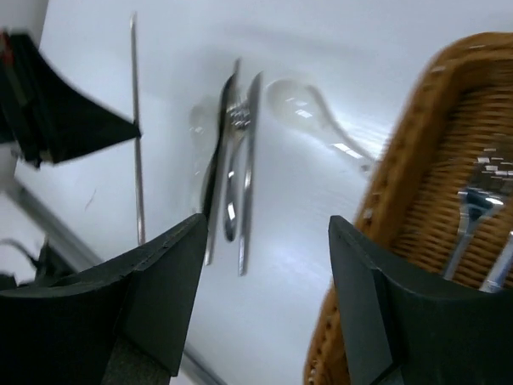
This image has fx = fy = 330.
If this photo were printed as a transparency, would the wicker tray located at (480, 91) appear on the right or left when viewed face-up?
right
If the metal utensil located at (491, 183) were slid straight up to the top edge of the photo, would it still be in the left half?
no
